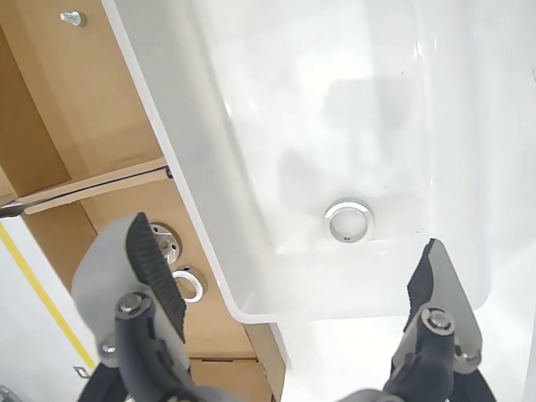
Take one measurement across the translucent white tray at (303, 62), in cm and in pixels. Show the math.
True size: about 24.1 cm
Edges: (150, 119), (479, 102)
Size in pixels = sqrt((479 - 150)^2 + (119 - 102)^2) = 329 px
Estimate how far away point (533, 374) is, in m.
1.019
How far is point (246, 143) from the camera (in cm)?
27.4
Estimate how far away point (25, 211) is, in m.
0.302
